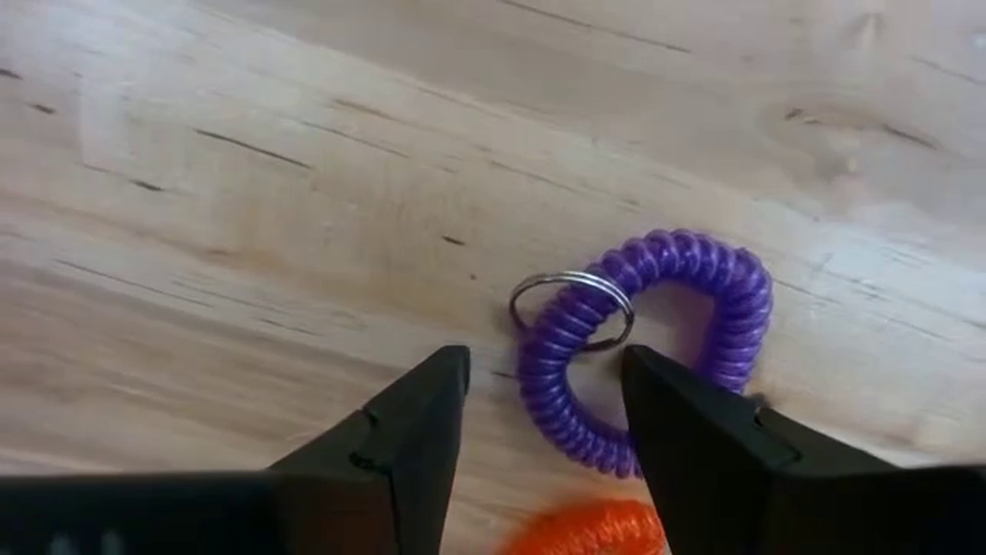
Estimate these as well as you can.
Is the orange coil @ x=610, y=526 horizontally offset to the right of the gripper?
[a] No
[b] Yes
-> [b] Yes
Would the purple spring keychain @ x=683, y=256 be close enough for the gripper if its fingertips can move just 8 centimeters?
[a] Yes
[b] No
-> [a] Yes
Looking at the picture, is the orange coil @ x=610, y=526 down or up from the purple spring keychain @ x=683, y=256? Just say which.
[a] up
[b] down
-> [b] down
